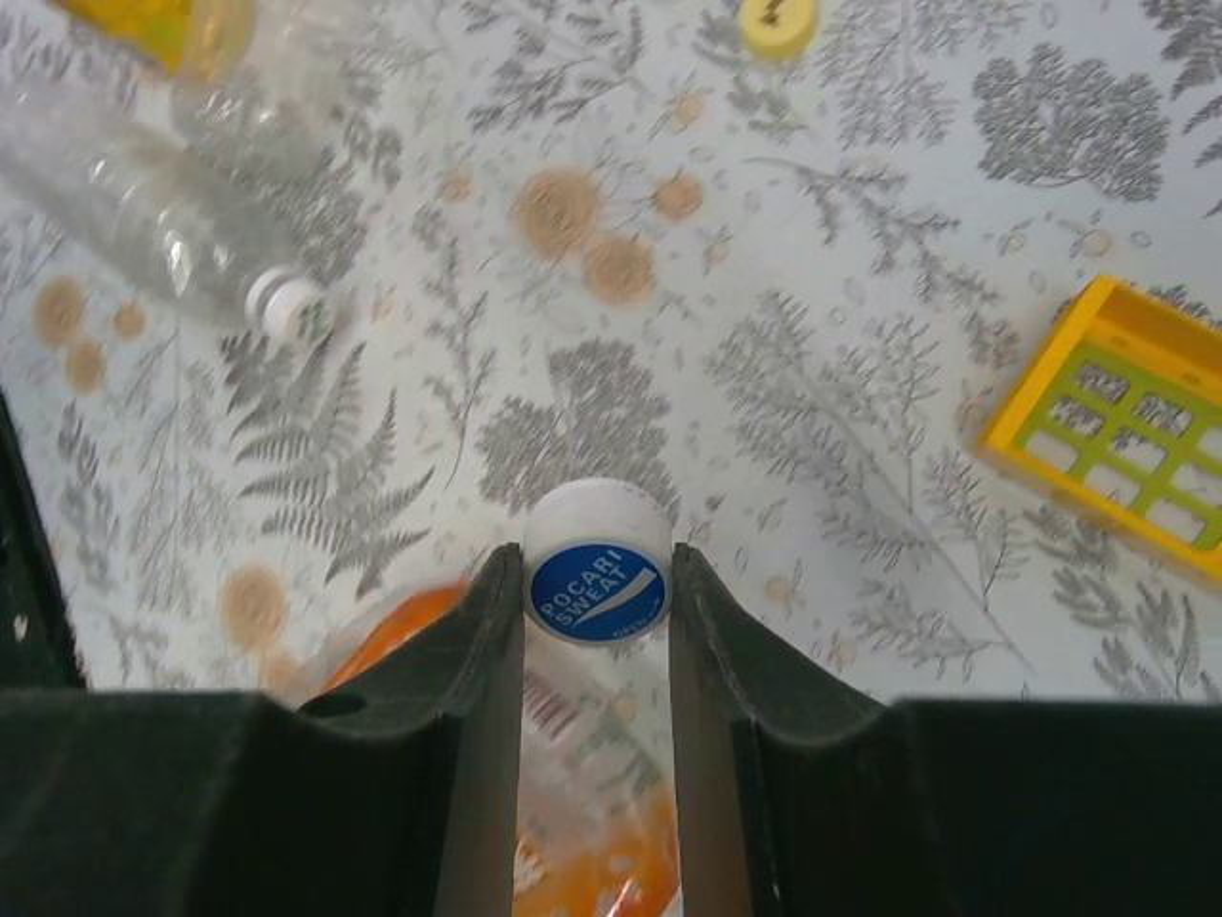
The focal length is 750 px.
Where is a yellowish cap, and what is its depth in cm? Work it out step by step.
Position in the image: (778, 27)
Edge pixels: (743, 31), (814, 31)
Span in pixels = 814 - 743 = 71 px
Actual span ≈ 2.8 cm
Distance from the camera = focal length × actual span / span in pixels = 750 × 2.8 / 71 = 29.6 cm
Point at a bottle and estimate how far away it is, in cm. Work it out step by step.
Position in the image: (117, 182)
Edge pixels: (120, 270), (199, 162)
Span in pixels = √((199 - 120)² + (270 - 162)²) = 134 px
Actual span ≈ 6.9 cm
Distance from the camera = focal length × actual span / span in pixels = 750 × 6.9 / 134 = 38.6 cm
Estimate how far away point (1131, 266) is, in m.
0.260
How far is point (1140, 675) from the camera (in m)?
0.251
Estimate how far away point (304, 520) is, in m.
0.359
